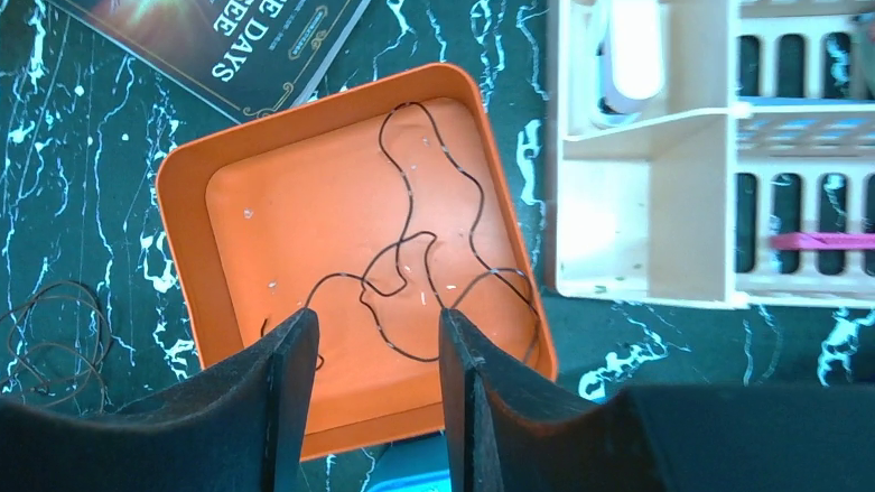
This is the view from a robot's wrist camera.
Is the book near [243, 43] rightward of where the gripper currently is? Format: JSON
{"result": false}
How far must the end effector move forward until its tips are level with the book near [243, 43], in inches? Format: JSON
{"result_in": 9}
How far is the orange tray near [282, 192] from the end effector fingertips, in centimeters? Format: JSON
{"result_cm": 19}
